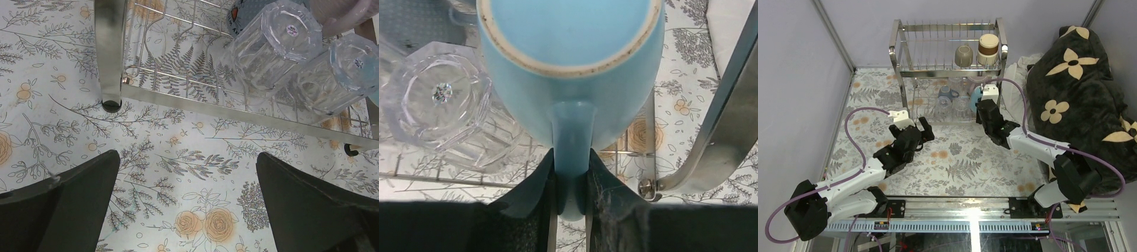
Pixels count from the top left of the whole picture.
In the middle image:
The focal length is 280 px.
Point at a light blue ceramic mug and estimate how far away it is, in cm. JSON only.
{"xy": [572, 39], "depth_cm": 8.2}
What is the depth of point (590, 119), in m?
0.096
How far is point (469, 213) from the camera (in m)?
0.033
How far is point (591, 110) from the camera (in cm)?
9.4
